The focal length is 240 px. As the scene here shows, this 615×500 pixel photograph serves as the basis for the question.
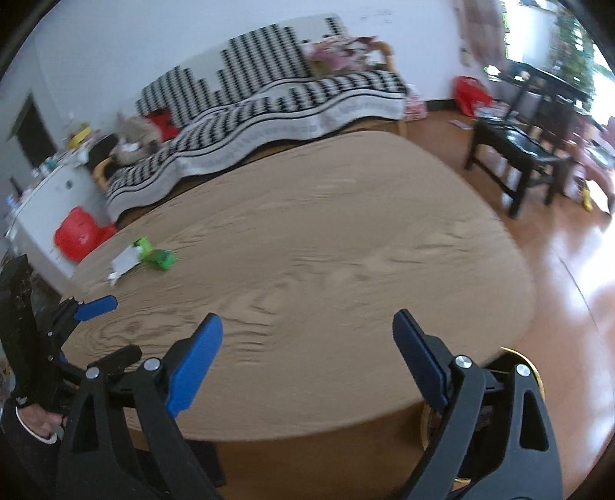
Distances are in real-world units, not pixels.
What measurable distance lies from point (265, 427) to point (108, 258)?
0.625m

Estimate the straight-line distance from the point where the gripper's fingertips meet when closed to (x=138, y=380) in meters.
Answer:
0.095

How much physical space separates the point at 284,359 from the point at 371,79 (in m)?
1.067

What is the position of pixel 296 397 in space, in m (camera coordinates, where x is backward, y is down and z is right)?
(-0.187, 0.133, -0.011)

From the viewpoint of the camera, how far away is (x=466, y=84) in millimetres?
1241

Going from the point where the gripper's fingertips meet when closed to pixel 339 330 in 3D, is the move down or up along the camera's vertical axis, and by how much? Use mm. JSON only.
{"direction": "down", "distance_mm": 40}

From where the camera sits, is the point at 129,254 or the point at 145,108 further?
the point at 145,108

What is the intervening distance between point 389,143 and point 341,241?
0.278 metres

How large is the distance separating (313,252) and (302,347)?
4.73 inches

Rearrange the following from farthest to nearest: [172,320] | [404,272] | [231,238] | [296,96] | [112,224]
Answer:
[112,224]
[296,96]
[231,238]
[172,320]
[404,272]

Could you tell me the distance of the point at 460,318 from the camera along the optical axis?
0.189m

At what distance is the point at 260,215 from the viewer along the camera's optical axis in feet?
1.240

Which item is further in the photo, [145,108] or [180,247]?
[145,108]

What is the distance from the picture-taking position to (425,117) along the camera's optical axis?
1.476 m

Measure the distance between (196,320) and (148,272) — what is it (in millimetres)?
194

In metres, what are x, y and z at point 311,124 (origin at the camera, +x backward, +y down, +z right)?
(-0.868, -0.523, 0.013)

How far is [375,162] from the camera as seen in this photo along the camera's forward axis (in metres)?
0.393

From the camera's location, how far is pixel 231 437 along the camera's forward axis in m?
0.169

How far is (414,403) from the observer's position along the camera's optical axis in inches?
6.16

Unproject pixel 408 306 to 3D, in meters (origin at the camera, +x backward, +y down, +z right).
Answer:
(-0.216, 0.054, 0.100)

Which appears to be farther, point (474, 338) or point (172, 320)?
point (172, 320)

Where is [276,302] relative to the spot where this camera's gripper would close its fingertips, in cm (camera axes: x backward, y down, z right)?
(-13.2, 2.1, -3.8)

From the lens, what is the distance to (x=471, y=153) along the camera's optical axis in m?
0.907

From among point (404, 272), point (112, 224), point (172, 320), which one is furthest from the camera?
point (112, 224)

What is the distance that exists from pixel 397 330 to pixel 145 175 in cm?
124.0

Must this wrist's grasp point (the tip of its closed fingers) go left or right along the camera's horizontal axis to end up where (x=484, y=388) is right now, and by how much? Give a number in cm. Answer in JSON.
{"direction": "right", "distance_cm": 5.6}

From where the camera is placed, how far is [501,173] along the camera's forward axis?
902 mm
